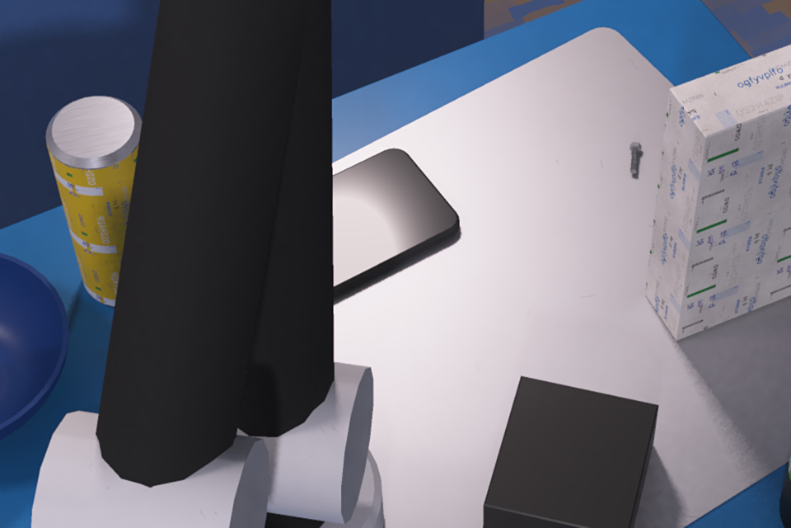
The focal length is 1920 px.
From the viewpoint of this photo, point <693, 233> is 41in away.
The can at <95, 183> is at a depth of 41in.
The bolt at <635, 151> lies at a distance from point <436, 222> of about 5in.
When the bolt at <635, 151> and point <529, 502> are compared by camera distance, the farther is the bolt at <635, 151>.
